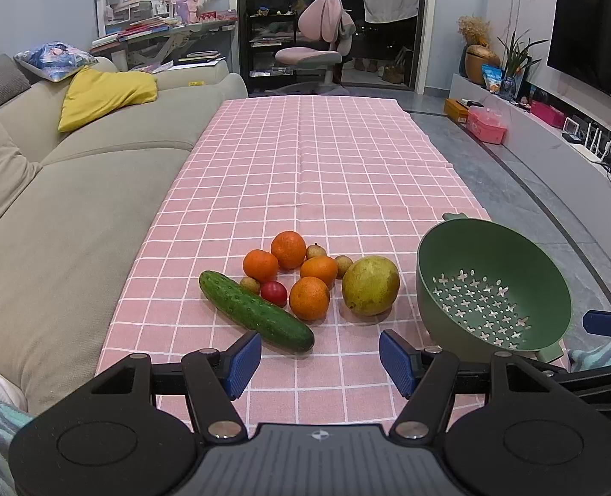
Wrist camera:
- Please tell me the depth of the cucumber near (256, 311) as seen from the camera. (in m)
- 0.319 metres
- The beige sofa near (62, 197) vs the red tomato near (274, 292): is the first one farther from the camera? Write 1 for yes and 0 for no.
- 1
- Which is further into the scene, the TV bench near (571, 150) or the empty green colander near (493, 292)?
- The TV bench
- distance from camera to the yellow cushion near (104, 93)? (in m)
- 0.989 metres
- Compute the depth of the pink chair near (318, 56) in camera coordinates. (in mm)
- 1921 millimetres
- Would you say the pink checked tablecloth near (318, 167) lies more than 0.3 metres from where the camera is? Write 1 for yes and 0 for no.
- 1
